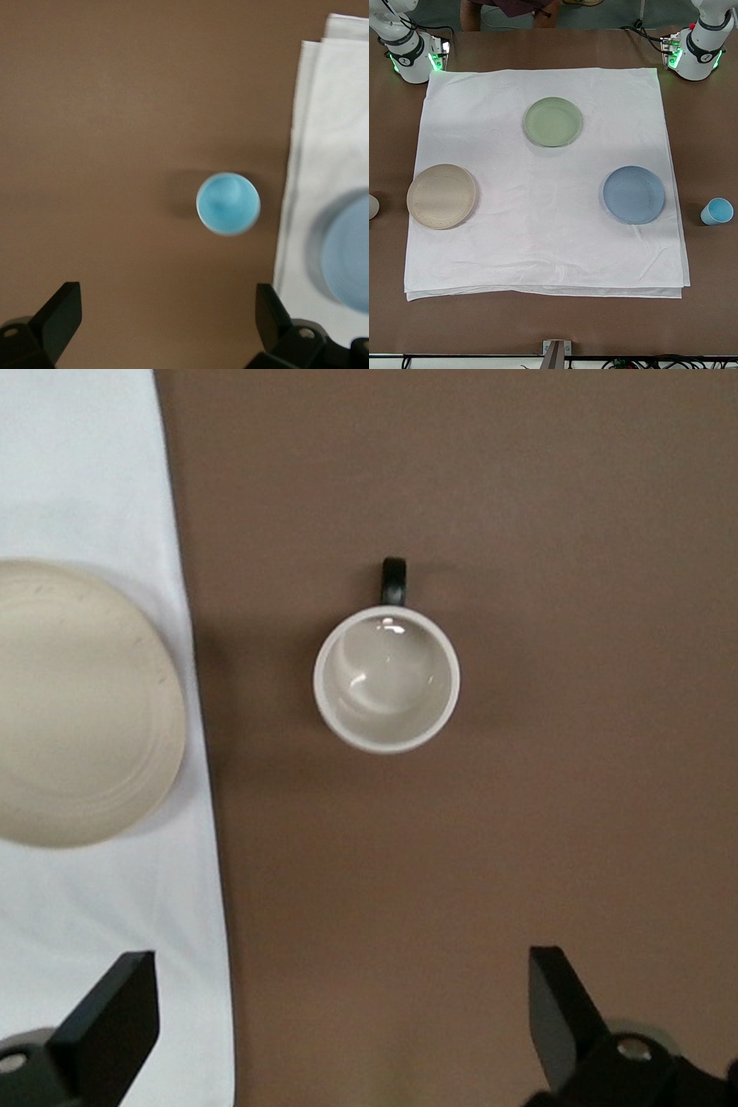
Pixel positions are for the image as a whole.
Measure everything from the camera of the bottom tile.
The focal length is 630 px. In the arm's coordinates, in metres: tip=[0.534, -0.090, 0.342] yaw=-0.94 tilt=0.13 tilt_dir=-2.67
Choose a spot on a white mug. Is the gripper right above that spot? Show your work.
White mug: pixel (387, 681)
Spot straight below the gripper: (376, 697)
Offset right in the picture ≈ 0.009 m
Offset up in the picture ≈ 0.014 m
Picture right, in the arm's axes = (cos(yaw), sin(yaw)) = (cos(-0.94), sin(-0.94)) = (0.590, -0.808)
Picture up, in the arm's axes = (-sin(yaw), cos(yaw)) = (0.808, 0.590)
Move = offset right × picture right + offset up × picture up = 0.009 × (0.590, -0.808) + 0.014 × (0.808, 0.590) = (0.017, 0.001) m
Goal = tip + move = (0.534, -0.090) + (0.017, 0.001) = (0.551, -0.089) m
Distance to move = √(0.017² + 0.001²) = 0.017 m
Lined up (within 0.02 m)? 0.017 < 0.02, so yes
